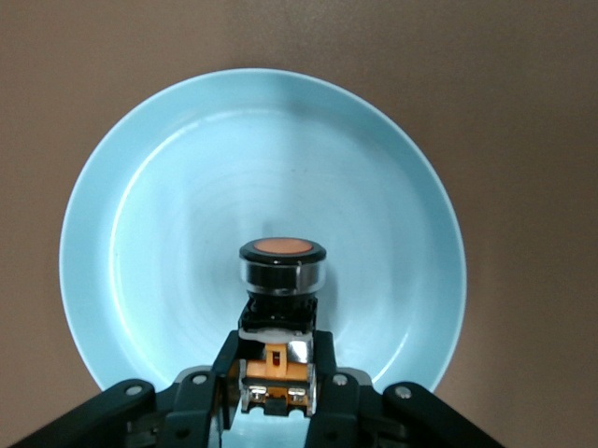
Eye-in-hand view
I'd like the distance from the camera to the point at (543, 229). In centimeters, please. Approximately 16.3 centimeters.
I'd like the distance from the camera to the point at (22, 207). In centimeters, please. Approximately 19.3 centimeters.
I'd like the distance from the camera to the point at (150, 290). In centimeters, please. Approximately 18.4 centimeters.
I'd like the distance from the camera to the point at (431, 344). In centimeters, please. Approximately 16.2 centimeters.
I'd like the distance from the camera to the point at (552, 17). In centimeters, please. Approximately 15.4 centimeters.
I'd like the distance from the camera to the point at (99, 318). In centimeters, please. Approximately 18.0 centimeters.
